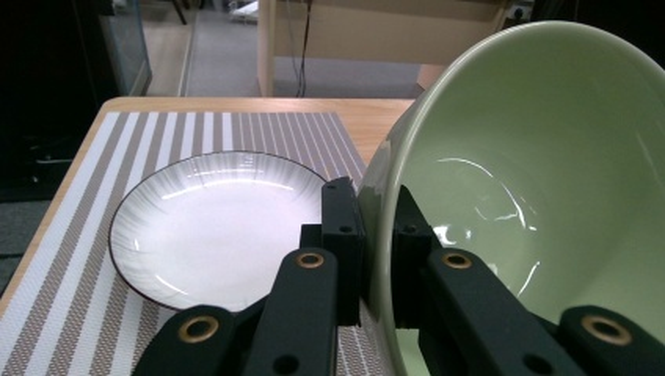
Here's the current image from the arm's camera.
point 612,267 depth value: 111 mm
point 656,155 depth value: 100 mm
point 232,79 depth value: 2124 mm
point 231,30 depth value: 2887 mm
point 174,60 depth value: 2253 mm
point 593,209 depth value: 116 mm
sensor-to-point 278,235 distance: 298 mm
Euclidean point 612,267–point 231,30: 3240 mm
